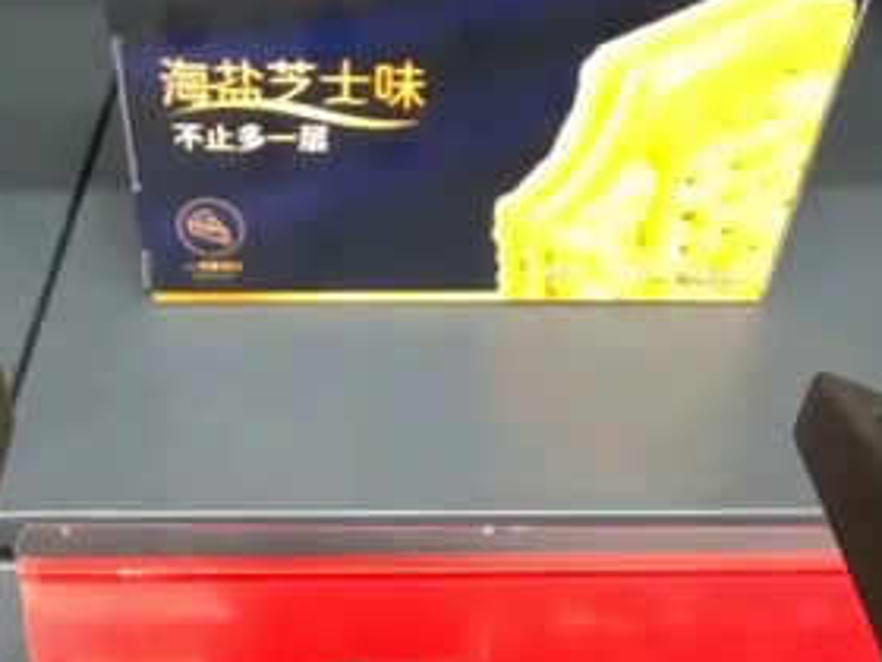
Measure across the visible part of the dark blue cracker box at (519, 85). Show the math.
Actual size ≈ 17.0 cm
Endpoints: (118, 85), (839, 85)
Size in the image = 839 - 118 = 721 px
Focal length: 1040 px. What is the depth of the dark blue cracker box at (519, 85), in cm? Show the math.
Distance from the camera = focal length * actual size / size in the image = 1040 * 17.0 / 721 = 24.5 cm
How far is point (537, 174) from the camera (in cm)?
26.1
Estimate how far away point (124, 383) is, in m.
0.258
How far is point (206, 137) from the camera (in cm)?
25.1
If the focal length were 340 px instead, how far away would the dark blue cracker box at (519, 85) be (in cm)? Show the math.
Distance from the camera = focal length * actual size / size in the image = 340 * 17.0 / 721 = 8.0 cm
